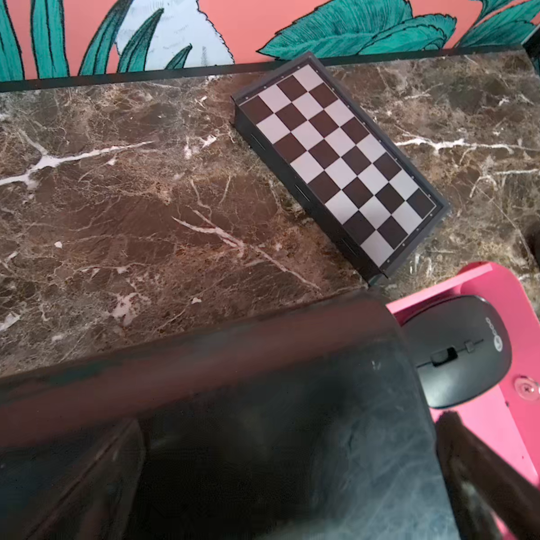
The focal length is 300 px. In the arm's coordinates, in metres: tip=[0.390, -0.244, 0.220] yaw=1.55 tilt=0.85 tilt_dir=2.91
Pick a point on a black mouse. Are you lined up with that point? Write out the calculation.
Black mouse: pixel (458, 340)
Where the gripper would land if lowered vertically: (277, 426)
Error right in the image ≈ 0.118 m
Error up in the image ≈ 0.035 m
Image right, in the arm's axes = (cos(yaw), sin(yaw)) = (cos(1.55), sin(1.55)) = (0.021, 1.000)
Image up, in the arm's axes = (-sin(yaw), cos(yaw)) = (-1.000, 0.021)
Move = error right * image right + error up * image up = 0.118 * (0.021, 1.000) + 0.035 * (-1.000, 0.021) = (-0.033, 0.119) m
New position = tip + move = (0.390, -0.244) + (-0.033, 0.119) = (0.357, -0.125) m
Length of the move = sqrt((-0.033)^2 + 0.119^2) = 0.123 m
Lined up (within 0.02 m)? 0.123 >= 0.02, so no
